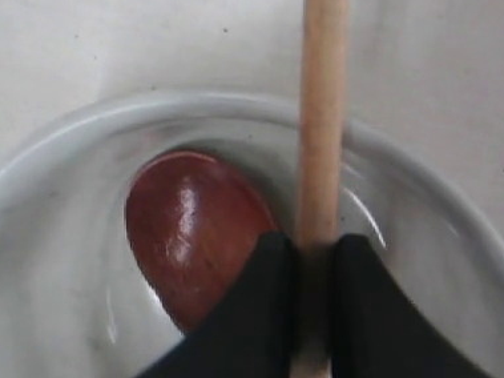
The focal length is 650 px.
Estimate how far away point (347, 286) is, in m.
0.10
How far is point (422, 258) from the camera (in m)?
0.16
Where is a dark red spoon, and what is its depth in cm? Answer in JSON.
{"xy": [190, 225], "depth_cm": 15.8}
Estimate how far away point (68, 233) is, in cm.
16.4
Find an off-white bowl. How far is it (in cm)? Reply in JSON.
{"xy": [31, 225], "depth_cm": 14.8}
